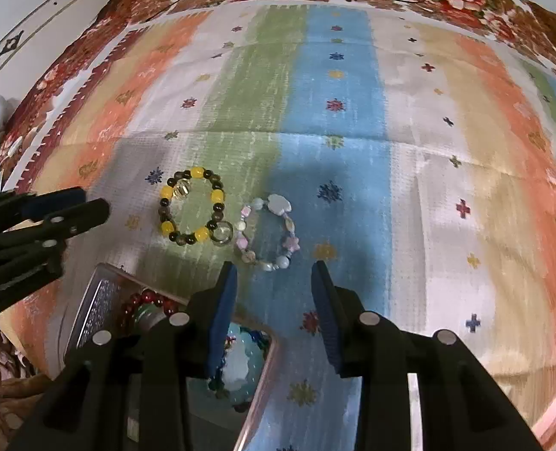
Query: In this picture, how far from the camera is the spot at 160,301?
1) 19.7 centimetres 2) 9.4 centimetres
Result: 1
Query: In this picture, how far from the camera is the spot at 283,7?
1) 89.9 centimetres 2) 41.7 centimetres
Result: 2
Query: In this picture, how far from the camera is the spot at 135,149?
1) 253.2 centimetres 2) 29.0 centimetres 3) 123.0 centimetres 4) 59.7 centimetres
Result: 2
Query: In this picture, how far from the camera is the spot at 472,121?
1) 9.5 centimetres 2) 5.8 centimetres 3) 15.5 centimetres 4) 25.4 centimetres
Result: 4
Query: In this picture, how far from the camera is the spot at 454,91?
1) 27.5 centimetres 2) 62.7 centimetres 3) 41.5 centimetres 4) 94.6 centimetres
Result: 1
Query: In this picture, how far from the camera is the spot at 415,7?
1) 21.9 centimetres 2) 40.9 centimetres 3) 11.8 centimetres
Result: 2
